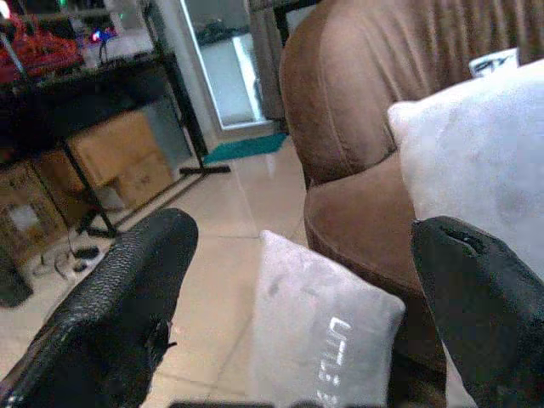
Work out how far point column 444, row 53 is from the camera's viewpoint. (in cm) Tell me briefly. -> I'd estimate 68.9 cm.
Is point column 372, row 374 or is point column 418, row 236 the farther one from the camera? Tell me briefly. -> The more distant is point column 372, row 374.
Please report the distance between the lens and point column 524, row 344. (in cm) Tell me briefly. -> It's 6.1 cm away.
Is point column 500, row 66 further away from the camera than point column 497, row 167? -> Yes.
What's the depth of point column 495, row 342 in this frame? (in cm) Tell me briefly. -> Roughly 6.5 cm from the viewpoint.
